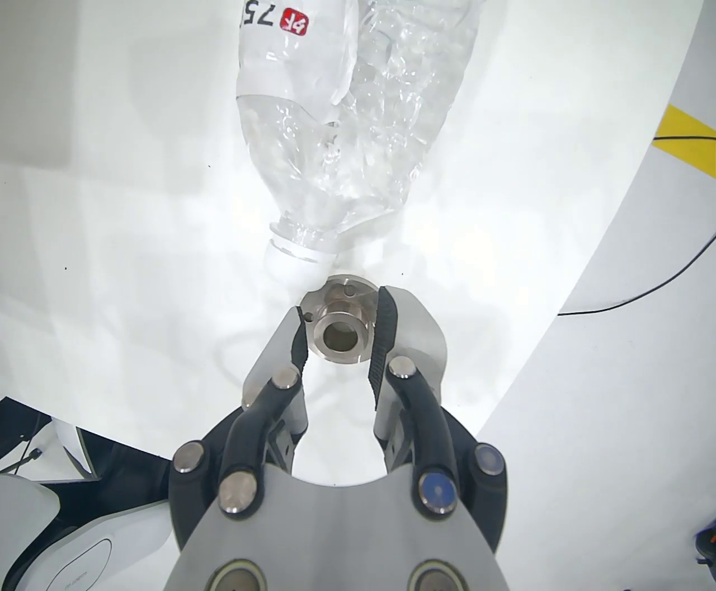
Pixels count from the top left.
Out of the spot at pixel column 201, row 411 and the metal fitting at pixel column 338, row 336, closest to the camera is the metal fitting at pixel column 338, row 336.
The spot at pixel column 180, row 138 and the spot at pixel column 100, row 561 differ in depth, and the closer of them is the spot at pixel column 180, row 138.
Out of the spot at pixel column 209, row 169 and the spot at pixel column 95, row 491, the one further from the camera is the spot at pixel column 95, row 491.
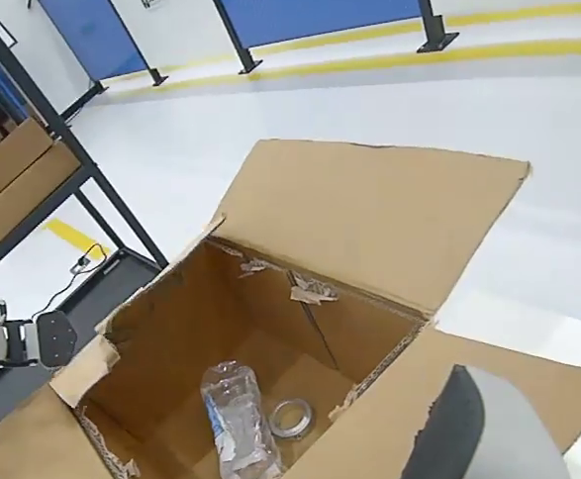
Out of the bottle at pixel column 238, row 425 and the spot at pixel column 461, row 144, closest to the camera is the bottle at pixel column 238, row 425.
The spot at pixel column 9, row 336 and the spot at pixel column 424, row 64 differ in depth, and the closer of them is the spot at pixel column 9, row 336.
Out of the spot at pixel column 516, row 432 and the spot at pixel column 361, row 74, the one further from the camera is the spot at pixel column 361, row 74.
